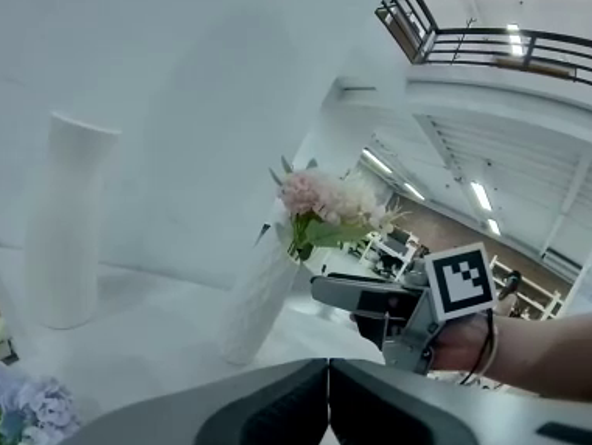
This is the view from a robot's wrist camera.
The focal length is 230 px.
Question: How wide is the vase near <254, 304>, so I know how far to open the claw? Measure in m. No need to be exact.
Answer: 0.07 meters

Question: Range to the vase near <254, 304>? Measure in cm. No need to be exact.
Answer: 28 centimeters

